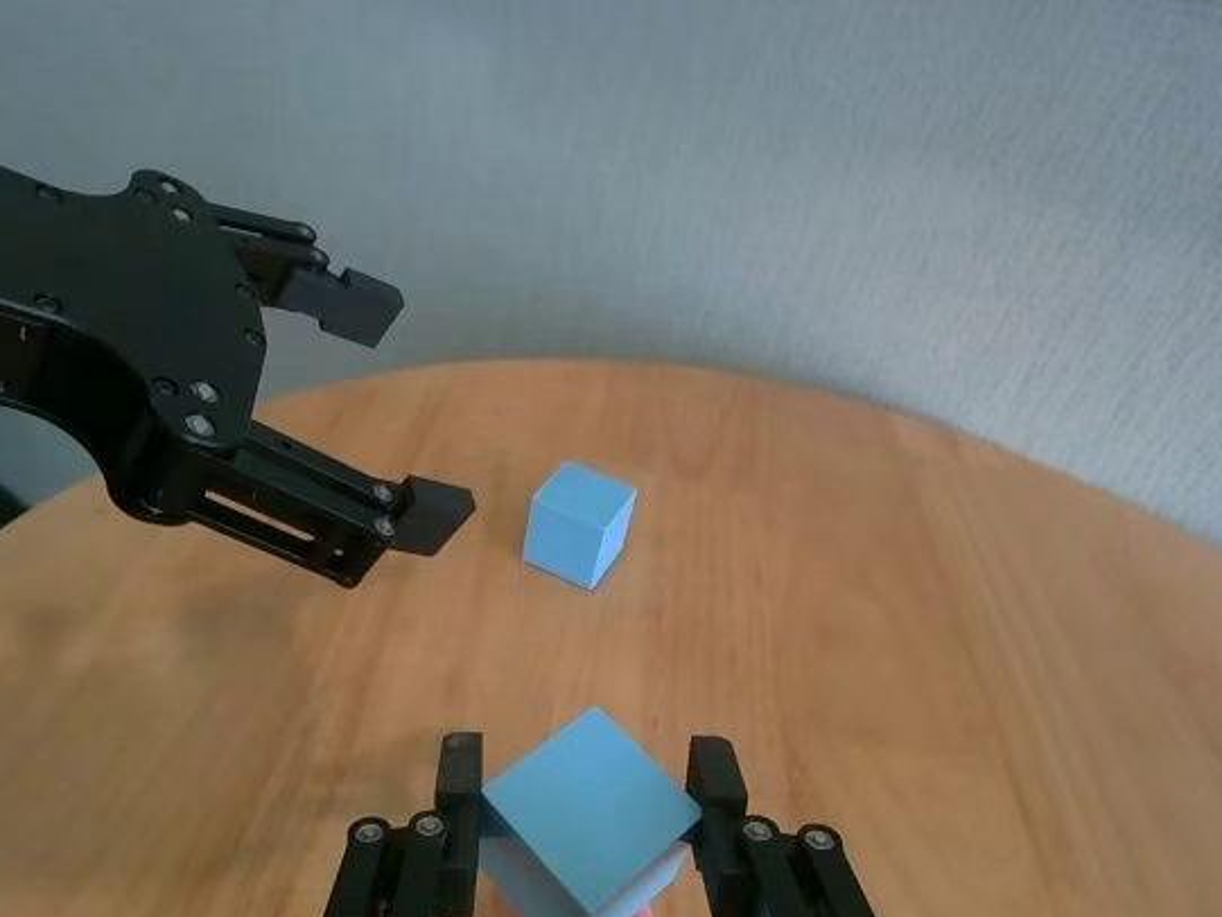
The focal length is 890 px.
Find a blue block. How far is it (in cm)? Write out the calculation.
Position in the image: (581, 511)
Endpoints: (555, 575), (599, 473)
Apparent size = sqrt((599 - 555)^2 + (575 - 473)^2) = 111 px
Actual size ≈ 4.2 cm
Depth = focal length * actual size / apparent size = 890 * 4.2 / 111 = 33.7 cm
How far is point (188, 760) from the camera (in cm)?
25.4
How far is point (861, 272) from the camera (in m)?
0.471
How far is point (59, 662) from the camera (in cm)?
27.4
